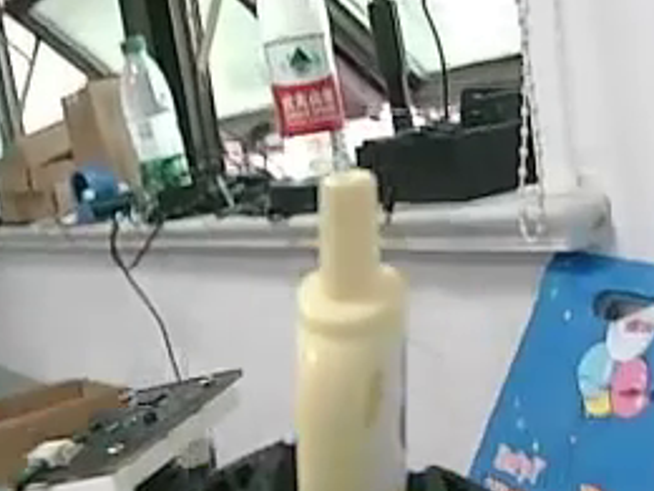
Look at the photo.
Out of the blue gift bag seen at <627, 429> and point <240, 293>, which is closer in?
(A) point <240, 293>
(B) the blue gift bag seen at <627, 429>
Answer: B
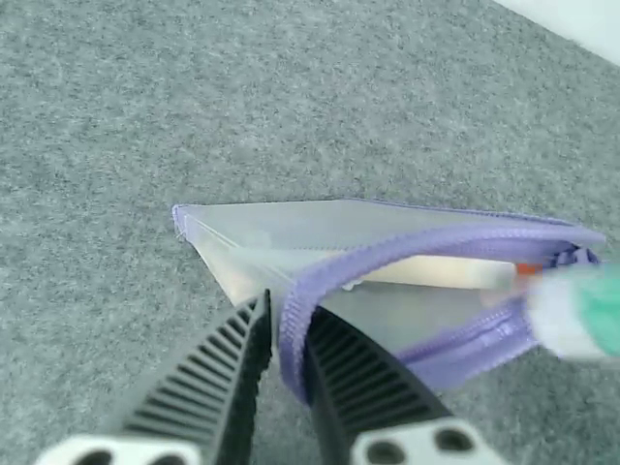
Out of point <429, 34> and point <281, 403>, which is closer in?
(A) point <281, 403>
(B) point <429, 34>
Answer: A
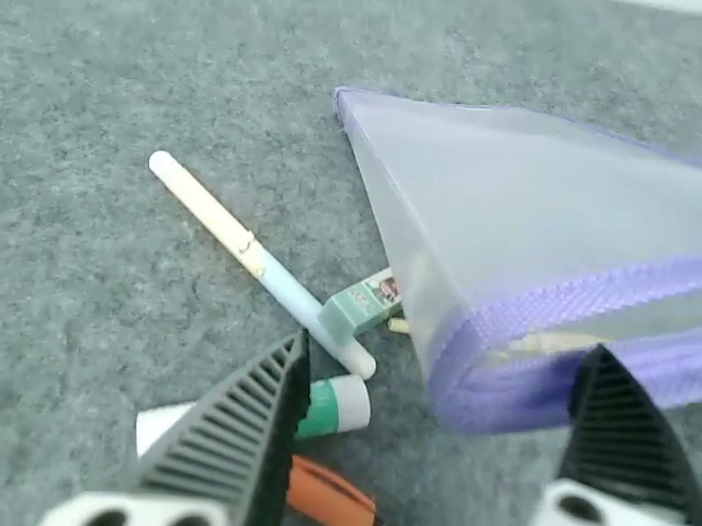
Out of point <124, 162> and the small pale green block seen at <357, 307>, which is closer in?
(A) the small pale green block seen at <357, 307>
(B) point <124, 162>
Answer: A
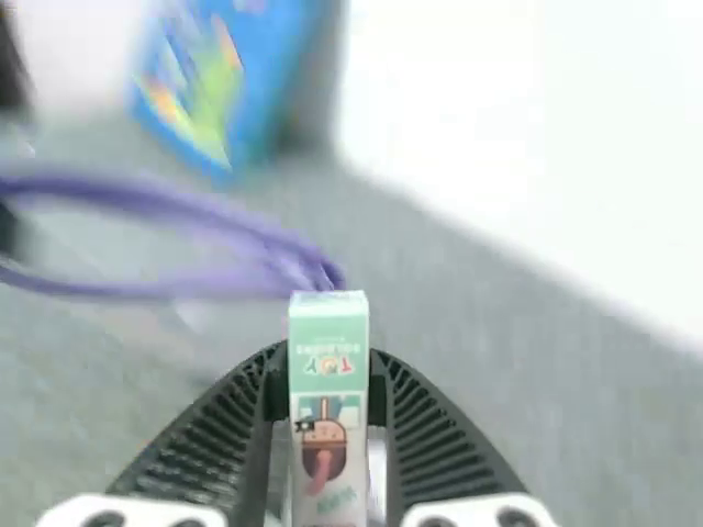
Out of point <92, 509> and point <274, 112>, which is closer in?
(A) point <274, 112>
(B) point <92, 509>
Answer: B
